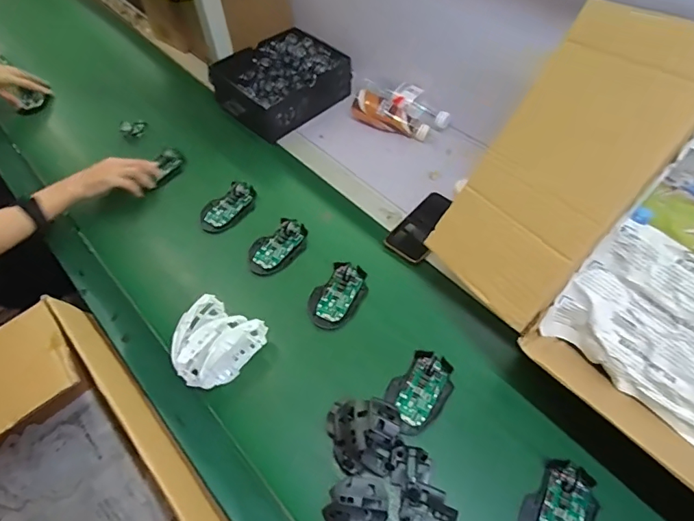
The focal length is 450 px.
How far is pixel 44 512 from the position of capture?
743 mm

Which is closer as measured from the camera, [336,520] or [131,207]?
[336,520]

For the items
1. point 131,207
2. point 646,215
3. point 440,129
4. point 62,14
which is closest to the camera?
point 646,215

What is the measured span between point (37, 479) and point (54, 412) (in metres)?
0.11

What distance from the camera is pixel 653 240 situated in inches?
19.86

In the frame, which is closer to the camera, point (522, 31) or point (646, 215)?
point (646, 215)

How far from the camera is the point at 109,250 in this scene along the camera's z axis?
31.28 inches

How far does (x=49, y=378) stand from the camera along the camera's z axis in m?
0.56

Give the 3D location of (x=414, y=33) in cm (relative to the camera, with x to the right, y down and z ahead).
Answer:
(14.0, -47.2, 94.4)

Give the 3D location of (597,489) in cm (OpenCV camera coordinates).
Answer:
(30.1, 27.4, 54.5)

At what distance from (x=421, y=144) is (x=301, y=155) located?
0.24 meters

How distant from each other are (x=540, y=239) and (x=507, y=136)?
0.430 feet

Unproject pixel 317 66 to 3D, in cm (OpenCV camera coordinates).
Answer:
(-6.1, -39.9, 93.3)

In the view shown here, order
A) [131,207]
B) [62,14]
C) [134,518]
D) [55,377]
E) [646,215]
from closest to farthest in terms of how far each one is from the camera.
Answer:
1. [646,215]
2. [55,377]
3. [134,518]
4. [131,207]
5. [62,14]

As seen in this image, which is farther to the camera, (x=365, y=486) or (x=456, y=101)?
(x=456, y=101)

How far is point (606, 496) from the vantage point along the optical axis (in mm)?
539

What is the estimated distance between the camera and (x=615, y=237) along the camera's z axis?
1.708 feet

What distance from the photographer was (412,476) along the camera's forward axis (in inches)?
21.98

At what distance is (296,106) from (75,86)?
2.160 ft

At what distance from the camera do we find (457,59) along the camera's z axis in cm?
91.0

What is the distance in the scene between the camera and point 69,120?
1079 millimetres

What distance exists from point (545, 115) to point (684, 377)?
1.063ft

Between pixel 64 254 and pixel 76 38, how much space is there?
2.669 ft
